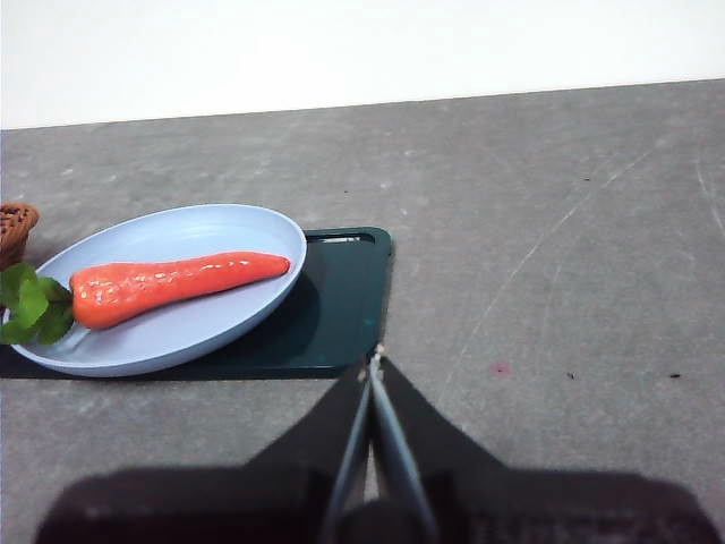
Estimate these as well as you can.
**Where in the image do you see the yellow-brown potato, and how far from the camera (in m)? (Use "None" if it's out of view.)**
None

